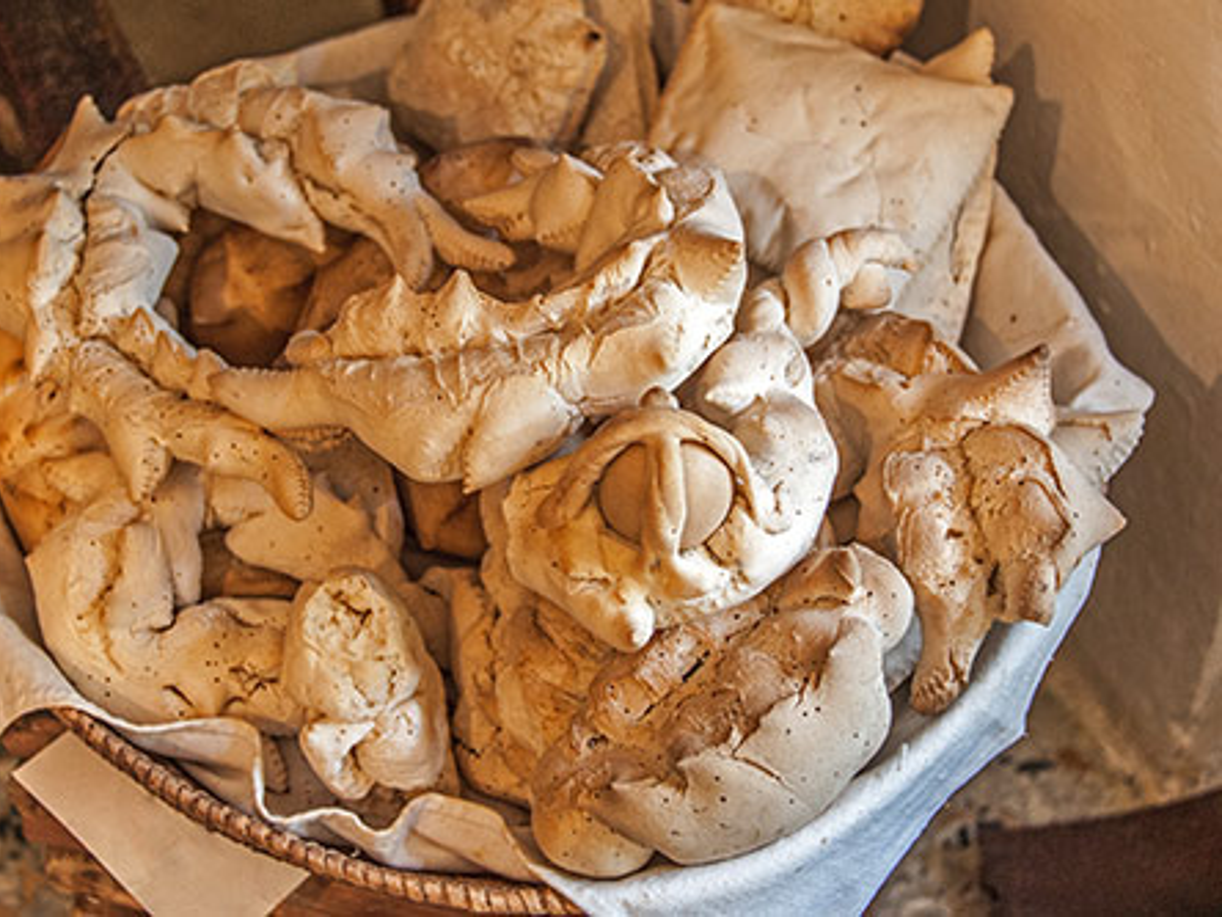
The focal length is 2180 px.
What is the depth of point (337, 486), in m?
0.775
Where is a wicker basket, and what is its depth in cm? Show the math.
Position in the image: (301, 846)
Endpoints: (53, 714), (576, 912)
Size in pixels = √((576 − 53)² + (912 − 714)²) = 559 px
Real size ≈ 18.1 cm
Depth = focal length × real size ÷ size in pixels = 2180 × 18.1 ÷ 559 = 70.6 cm
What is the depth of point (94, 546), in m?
0.748
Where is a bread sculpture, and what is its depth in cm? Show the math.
Position in the image: (130, 224)
Endpoints: (26, 351), (383, 130)
Size in pixels = √((383 − 26)² + (351 − 130)²) = 420 px
Real size ≈ 15.2 cm
Depth = focal length × real size ÷ size in pixels = 2180 × 15.2 ÷ 420 = 78.9 cm
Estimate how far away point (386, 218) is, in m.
0.780
